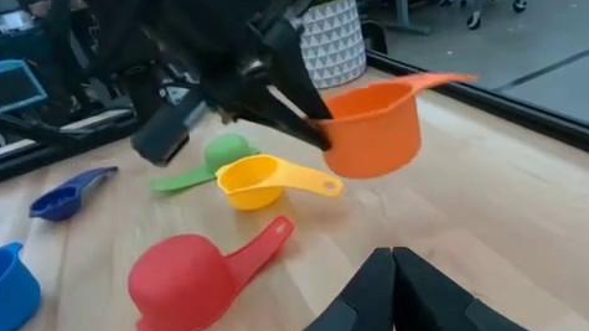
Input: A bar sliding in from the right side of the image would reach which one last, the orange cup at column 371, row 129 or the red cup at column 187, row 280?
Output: The red cup
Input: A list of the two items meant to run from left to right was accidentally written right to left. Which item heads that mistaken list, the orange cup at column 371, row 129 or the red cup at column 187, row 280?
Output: The orange cup
